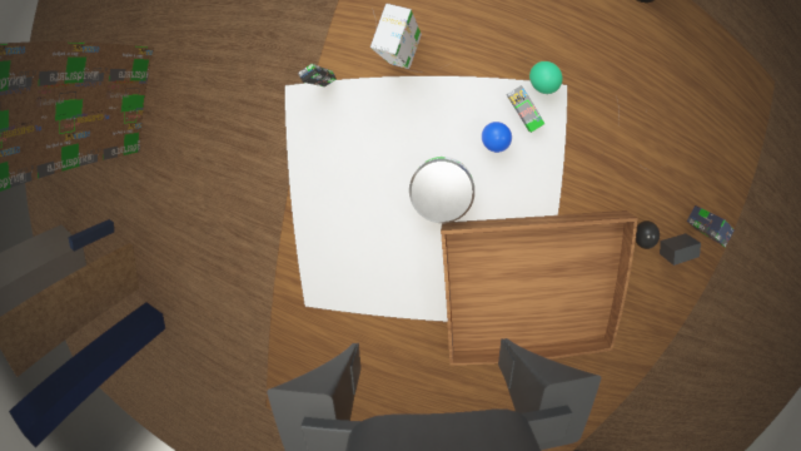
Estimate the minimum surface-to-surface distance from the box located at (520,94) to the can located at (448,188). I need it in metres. 0.096 metres.
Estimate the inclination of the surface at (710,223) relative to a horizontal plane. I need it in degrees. 90 deg.
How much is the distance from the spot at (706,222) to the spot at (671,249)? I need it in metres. 0.076 metres.
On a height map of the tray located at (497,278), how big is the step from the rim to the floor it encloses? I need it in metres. 0.031 metres.
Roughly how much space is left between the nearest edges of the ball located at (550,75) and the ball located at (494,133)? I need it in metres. 0.061 metres.
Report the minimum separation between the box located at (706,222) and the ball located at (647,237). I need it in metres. 0.079 metres.
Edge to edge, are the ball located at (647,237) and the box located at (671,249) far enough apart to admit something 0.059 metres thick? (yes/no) No.
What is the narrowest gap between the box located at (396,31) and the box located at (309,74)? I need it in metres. 0.077 metres.
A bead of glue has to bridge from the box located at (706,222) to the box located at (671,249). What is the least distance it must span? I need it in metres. 0.017 metres.
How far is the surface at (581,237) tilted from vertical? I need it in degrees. 90 deg.
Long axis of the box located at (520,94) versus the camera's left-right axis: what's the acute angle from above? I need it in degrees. 55 deg.
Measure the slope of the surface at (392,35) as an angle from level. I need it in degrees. 1 deg.
